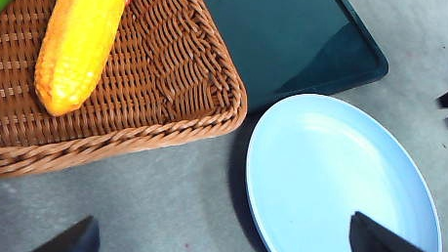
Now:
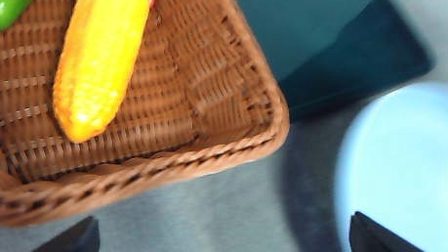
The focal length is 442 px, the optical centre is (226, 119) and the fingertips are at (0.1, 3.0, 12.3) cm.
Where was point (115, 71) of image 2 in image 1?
[92, 54]
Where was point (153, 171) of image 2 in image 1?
[123, 138]
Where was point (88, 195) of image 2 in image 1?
[63, 154]
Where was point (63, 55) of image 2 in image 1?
[46, 39]
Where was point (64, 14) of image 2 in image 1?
[47, 7]
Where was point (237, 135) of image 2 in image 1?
[201, 115]
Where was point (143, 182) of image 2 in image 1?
[114, 147]
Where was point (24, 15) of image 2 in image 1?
[11, 6]
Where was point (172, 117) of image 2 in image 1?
[143, 103]
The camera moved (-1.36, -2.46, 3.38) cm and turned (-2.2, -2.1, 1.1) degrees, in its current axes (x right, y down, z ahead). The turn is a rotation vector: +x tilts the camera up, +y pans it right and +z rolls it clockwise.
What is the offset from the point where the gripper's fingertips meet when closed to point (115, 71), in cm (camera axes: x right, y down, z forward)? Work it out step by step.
In image 1: (92, 54)
Lens distortion: small
Corrected for the turn = (92, 54) rotated by (2.2, 2.1, -1.1) degrees = (107, 40)
Disparity in y = 40 - 71 = -31 px
Pixels from centre = 40 - 119 = -79 px
Depth = (focal length * move down - pixels from centre * move ahead) / disparity = (442 * (-2.46) - (-79) * 3.38) / (-31) = (-1087.32 - (-267.02)) / (-31) = -820.3 / (-31) = 26.5 cm
Right of the camera = (x - centre x) * depth / focal length = (115 - 226) * 26.5 / 442 = -6.7 cm
Down from the camera = (y - centre y) * depth / focal length = (71 - 119) * 26.5 / 442 = -2.9 cm
From the fingertips = (right, down, depth) - fingertips = (-6.7, -2.9, 26.5) - (0.1, 3.0, 12.3) = (-6.8, -5.9, 14.2) cm
If I closed now, would that point be between the fingertips? no
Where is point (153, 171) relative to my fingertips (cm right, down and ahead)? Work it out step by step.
In image 1: (123, 138)
Lens distortion: small
Corrected for the turn = (123, 138) rotated by (2.2, 2.1, -1.1) degrees = (140, 123)
Disparity in y = 123 - 171 = -48 px
Pixels from centre = 123 - 119 = 4 px
Depth = (focal length * move down - pixels from centre * move ahead) / disparity = (442 * (-2.46) - 4 * 3.38) / (-48) = (-1087.32 - 13.52) / (-48) = -1100.84 / (-48) = 22.9 cm
Right of the camera = (x - centre x) * depth / focal length = (153 - 226) * 22.9 / 442 = -3.8 cm
Down from the camera = (y - centre y) * depth / focal length = (171 - 119) * 22.9 / 442 = 2.7 cm
From the fingertips = (right, down, depth) - fingertips = (-3.8, 2.7, 22.9) - (0.1, 3.0, 12.3) = (-3.9, -0.3, 10.6) cm
If I closed now, would that point be between the fingertips? no
